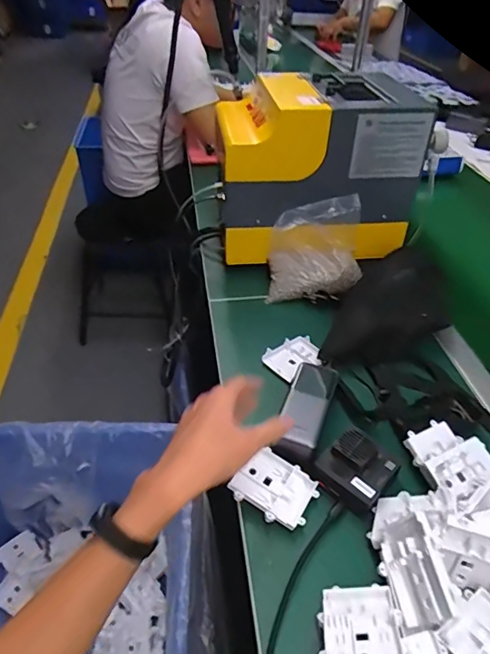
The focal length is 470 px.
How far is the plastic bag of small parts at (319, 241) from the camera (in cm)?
79.6
